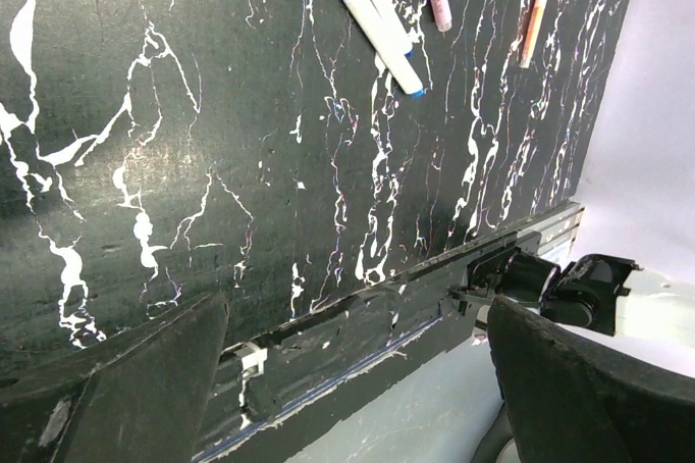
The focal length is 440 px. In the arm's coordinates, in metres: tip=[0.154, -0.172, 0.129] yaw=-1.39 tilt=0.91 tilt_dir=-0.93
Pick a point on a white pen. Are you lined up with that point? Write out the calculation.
White pen: at (369, 28)
Going straight down, the gripper lands at: (180, 202)
Gap right in the image ≈ 0.135 m
Gap up in the image ≈ 0.071 m
Image right, in the arm's axes = (cos(yaw), sin(yaw)) = (cos(-1.39), sin(-1.39)) = (0.180, -0.984)
Image up, in the arm's axes = (-sin(yaw), cos(yaw)) = (0.984, 0.180)
Move = gap right × image right + gap up × image up = 0.135 × (0.180, -0.984) + 0.071 × (0.984, 0.180) = (0.094, -0.120) m
New position = tip + move = (0.154, -0.172) + (0.094, -0.120) = (0.248, -0.292) m
Length of the move = √(0.094² + (-0.120)²) = 0.152 m
Lined up (within 0.02 m)? 0.152 ≥ 0.02, so no
